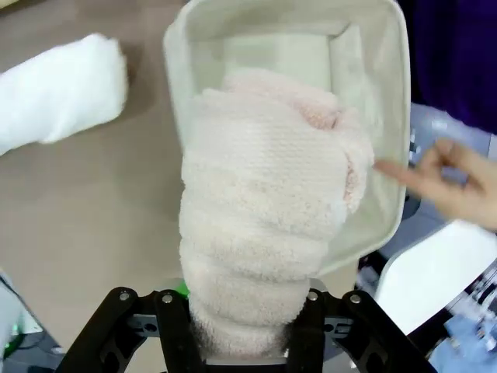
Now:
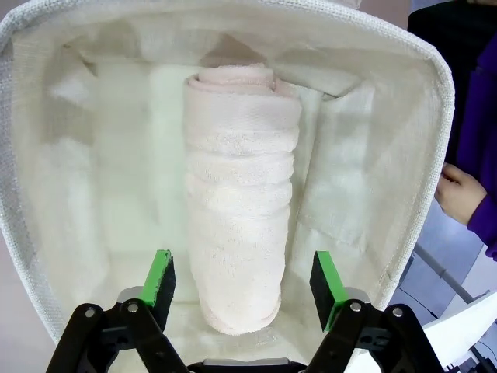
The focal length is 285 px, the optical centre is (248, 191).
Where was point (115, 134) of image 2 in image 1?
[204, 87]
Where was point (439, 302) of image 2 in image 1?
hidden
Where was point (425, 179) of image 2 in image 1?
[403, 65]
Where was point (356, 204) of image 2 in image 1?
[368, 98]
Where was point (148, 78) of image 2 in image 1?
[220, 47]
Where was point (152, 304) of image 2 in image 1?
on the gripper
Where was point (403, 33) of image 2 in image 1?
out of view
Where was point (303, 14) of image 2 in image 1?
out of view
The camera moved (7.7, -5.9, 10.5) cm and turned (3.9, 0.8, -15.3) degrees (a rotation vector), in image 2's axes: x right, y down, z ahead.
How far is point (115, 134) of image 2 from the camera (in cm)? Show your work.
Match in image 1: (204, 87)
Lens distortion: too large to triangulate
Estimated depth ≈ 19.4 cm
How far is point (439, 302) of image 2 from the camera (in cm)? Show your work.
Match in image 1: hidden, so can't triangulate
Estimated depth ≈ 121.6 cm
